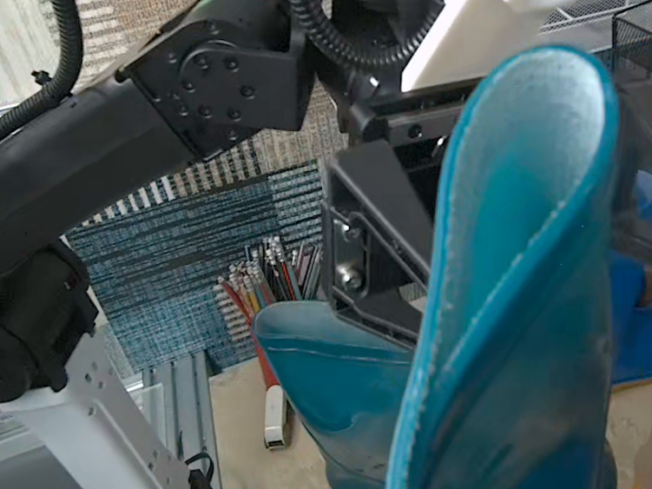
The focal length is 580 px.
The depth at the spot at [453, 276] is 10.3 centimetres.
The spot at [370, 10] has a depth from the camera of 27.8 centimetres.
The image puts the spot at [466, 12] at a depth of 20.0 centimetres.
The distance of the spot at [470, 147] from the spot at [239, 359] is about 85.9 centimetres.
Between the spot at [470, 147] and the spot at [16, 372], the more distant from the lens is the spot at [16, 372].
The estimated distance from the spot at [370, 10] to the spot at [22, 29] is 49.9 centimetres.
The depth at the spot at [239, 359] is 93.5 centimetres.
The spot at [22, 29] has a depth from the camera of 63.8 centimetres.
